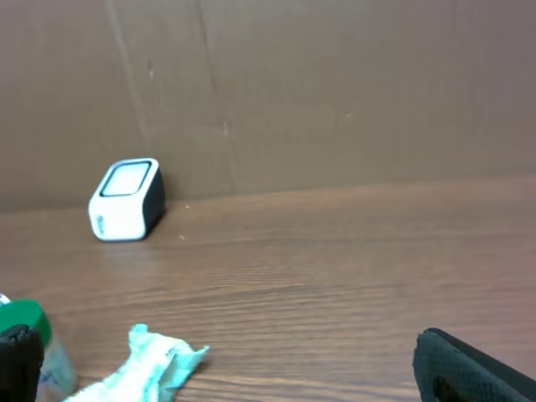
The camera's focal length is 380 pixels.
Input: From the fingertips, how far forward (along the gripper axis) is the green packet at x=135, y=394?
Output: 12.2 centimeters
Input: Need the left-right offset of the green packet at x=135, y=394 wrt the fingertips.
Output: left by 7.5 centimeters
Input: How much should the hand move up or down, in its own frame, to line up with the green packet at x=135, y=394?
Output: down by 17.0 centimeters
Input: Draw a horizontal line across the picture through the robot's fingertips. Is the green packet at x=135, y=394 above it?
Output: no
